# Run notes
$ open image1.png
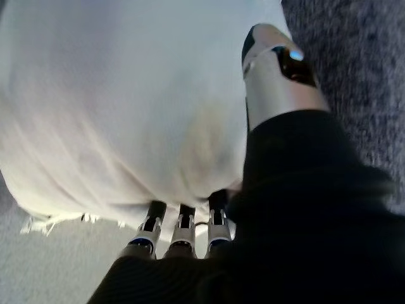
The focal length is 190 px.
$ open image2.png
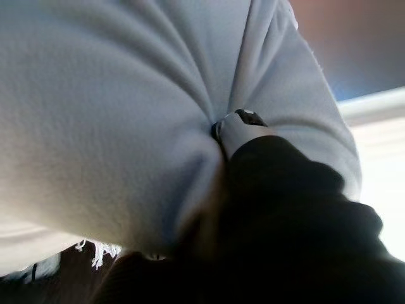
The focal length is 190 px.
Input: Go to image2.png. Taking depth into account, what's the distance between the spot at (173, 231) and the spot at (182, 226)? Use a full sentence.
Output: The straight-line distance between the spot at (173, 231) and the spot at (182, 226) is 0.003 metres.
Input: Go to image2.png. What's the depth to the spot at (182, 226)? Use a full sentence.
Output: The range from the camera to the spot at (182, 226) is 0.057 metres.
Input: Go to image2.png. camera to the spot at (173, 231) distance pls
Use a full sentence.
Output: Seen from the camera, the spot at (173, 231) lies at a depth of 0.056 metres.
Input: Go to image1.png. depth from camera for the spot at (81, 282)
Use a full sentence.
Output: The spot at (81, 282) lies at roughly 0.272 metres from the camera.
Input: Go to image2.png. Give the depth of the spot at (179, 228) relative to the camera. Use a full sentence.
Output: Measured from the camera, the spot at (179, 228) is 0.057 metres away.
